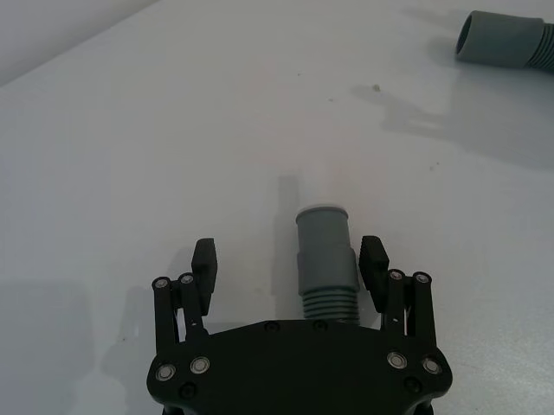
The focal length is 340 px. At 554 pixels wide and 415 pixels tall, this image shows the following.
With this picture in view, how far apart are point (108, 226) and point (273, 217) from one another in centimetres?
9.3

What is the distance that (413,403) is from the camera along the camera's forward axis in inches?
3.72

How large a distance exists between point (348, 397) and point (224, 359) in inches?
1.53

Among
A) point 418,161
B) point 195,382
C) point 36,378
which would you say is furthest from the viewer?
point 418,161

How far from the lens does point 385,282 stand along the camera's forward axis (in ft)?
0.492

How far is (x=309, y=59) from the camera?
0.248 metres

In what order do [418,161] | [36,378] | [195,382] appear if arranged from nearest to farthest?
[195,382]
[36,378]
[418,161]

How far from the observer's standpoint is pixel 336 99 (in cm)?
23.3

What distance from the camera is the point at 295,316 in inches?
6.78

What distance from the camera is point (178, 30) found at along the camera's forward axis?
26.2cm

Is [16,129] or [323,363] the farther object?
[16,129]

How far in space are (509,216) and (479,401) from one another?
106mm

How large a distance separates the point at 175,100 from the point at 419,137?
0.164 metres

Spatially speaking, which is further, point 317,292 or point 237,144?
point 237,144

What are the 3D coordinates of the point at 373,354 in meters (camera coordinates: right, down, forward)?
(0.030, 0.048, 0.107)

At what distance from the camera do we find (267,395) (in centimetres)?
9.7

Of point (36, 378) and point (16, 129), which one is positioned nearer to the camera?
point (36, 378)

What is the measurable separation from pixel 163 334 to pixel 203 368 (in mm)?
35

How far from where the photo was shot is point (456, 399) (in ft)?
0.522

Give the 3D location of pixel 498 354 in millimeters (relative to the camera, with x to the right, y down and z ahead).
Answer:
(111, 77, 170)

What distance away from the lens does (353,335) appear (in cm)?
11.2

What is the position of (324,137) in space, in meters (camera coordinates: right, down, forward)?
(0.029, -0.041, 0.219)

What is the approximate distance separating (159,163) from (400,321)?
15.8cm
